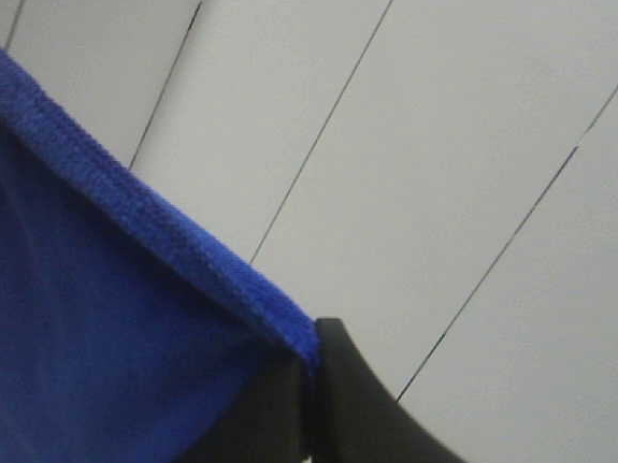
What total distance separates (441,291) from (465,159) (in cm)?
17.3

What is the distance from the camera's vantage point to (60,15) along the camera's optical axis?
0.670 meters

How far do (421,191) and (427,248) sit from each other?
0.074 m

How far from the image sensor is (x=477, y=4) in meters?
0.554

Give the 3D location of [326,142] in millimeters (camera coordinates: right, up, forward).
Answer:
(21, 108, 646)

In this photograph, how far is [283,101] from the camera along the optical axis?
64.9cm

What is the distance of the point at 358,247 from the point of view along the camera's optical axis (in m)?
0.686

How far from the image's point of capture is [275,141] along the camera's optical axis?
67.1 cm

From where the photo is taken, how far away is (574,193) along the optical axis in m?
0.599

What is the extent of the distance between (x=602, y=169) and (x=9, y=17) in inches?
28.75

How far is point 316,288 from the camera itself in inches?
28.40

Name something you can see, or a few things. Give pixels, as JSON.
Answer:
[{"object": "towel", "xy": [95, 336]}]

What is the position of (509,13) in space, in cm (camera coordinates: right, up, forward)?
(20.5, 22.3, 55.0)

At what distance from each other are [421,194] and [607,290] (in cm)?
23.9

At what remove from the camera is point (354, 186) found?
2.160 ft
